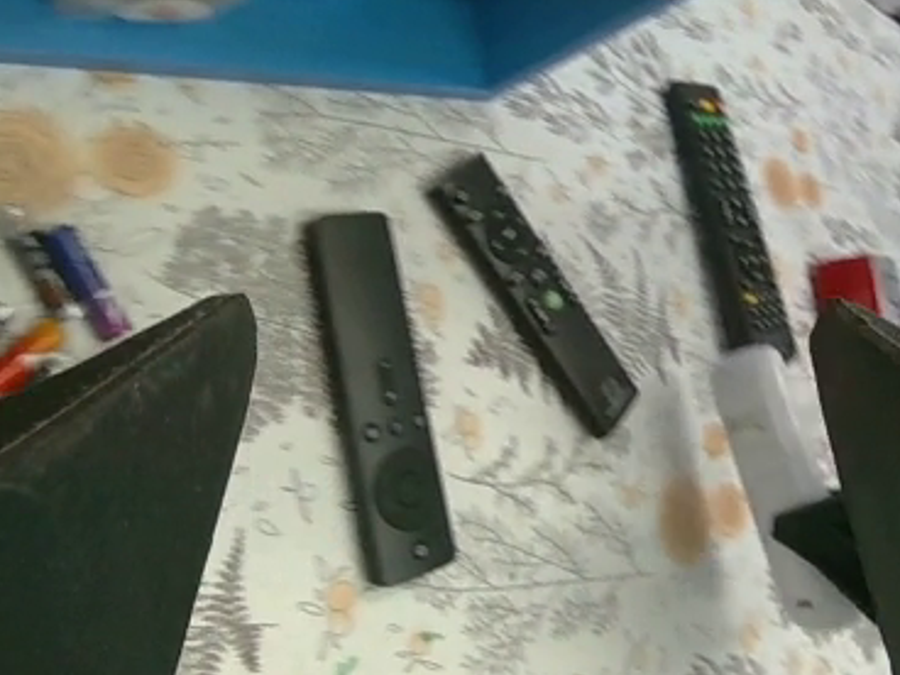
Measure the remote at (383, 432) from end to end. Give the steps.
Real size ≈ 14.7 cm
Endpoints: (339, 216), (413, 575)
Apparent size = sqrt((413 - 339)^2 + (575 - 216)^2) = 367 px
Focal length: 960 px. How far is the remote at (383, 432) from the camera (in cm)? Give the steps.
Distance = focal length * real size / apparent size = 960 * 14.7 / 367 = 38.5 cm
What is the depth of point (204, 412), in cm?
13.0
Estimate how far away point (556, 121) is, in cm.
53.0
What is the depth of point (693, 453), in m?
0.533
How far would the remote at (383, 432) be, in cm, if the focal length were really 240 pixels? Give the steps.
Distance = focal length * real size / apparent size = 240 * 14.7 / 367 = 9.6 cm
